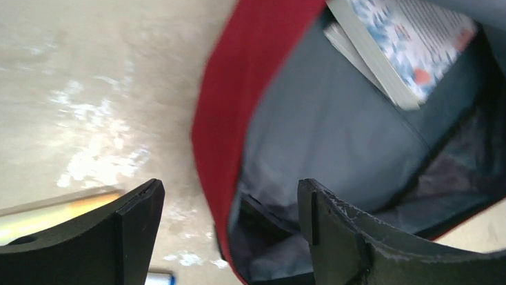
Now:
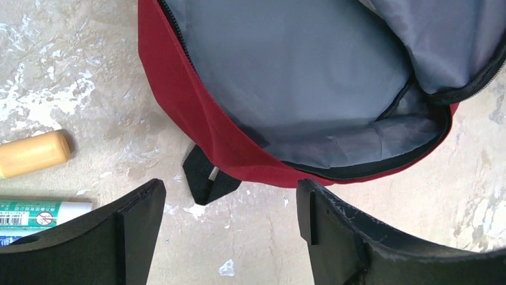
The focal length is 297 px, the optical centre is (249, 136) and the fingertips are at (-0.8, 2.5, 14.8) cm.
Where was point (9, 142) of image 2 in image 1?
[80, 197]
